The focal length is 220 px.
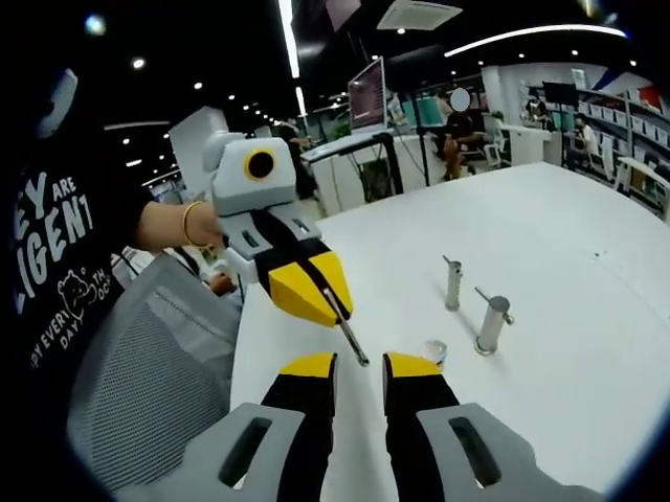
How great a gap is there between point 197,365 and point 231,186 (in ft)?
0.73

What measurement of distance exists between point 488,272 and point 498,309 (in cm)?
14.3

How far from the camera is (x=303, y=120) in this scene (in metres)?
4.49

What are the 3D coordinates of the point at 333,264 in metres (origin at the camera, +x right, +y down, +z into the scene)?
(-0.010, 0.006, 0.144)

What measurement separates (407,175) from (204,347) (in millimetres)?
2125

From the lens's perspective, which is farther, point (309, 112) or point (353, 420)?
point (309, 112)

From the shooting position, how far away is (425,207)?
1.601 ft

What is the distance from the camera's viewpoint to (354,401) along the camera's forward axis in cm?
17.6

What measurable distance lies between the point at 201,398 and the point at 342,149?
61.3cm

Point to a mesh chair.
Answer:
[147, 377]

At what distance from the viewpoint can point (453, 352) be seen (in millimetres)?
190

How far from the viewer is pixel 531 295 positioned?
0.21m

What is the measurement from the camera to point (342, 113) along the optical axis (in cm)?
447.4

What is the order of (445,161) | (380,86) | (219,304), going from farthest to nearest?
(445,161) > (380,86) > (219,304)

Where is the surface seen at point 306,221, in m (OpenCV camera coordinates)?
(-0.037, -0.029, 0.185)

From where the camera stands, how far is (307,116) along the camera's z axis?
14.667 ft

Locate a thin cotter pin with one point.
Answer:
[348,333]

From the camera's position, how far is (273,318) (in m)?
0.30

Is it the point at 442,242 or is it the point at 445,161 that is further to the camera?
the point at 445,161
